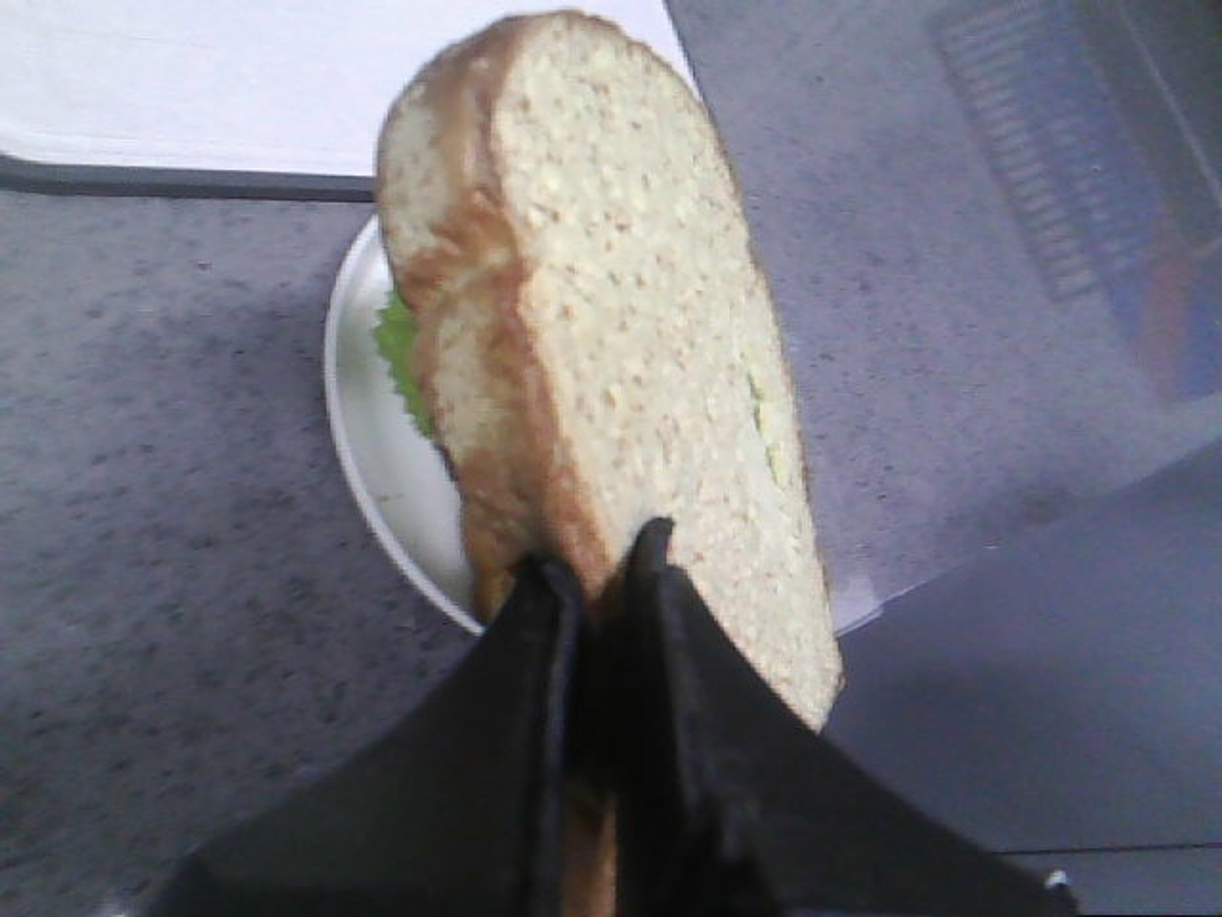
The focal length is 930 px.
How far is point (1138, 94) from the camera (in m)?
0.85
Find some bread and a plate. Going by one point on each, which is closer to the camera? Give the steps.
Bread: pixel (600, 363), depth ≈ 11.6 cm
Plate: pixel (405, 491), depth ≈ 28.1 cm
Comparison: 11.6 < 28.1
Closer: bread
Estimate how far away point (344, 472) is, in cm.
27.6
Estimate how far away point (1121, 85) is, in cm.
82.9
